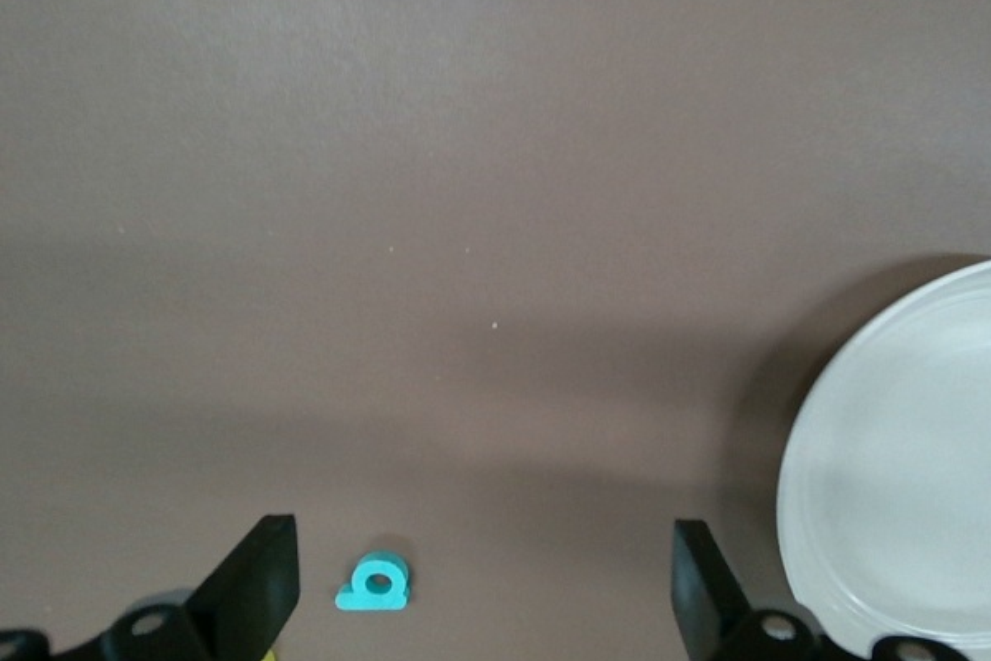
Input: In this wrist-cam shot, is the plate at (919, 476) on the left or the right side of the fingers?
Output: Right.
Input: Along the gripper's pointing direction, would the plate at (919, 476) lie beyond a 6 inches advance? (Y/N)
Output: N
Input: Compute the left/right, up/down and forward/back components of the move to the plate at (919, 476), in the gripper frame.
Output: Right: 7.0 inches, down: 1.1 inches, forward: 4.1 inches.
